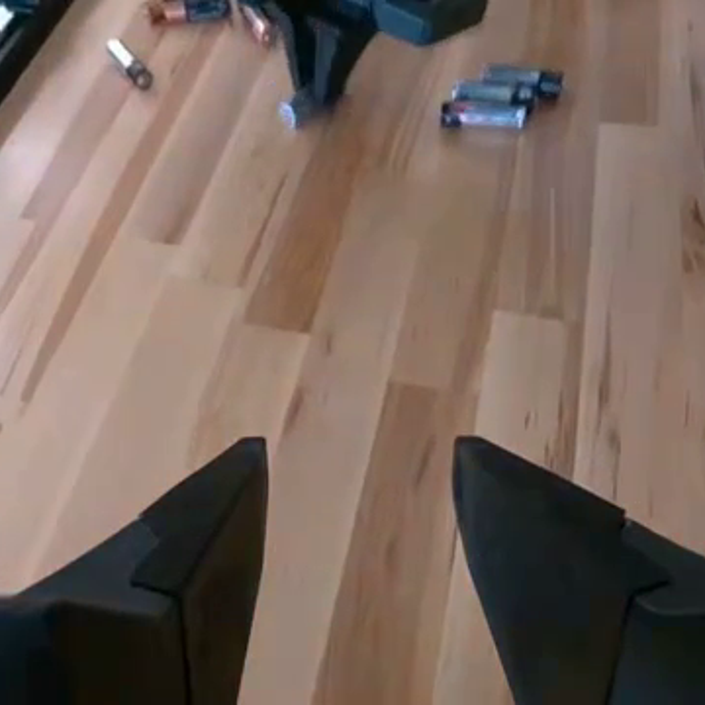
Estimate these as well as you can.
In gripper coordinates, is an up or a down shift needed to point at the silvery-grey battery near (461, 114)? Up
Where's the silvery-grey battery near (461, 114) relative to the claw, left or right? Right
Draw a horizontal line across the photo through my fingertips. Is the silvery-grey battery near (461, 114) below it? No
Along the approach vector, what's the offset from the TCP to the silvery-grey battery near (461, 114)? Around 12.2 in
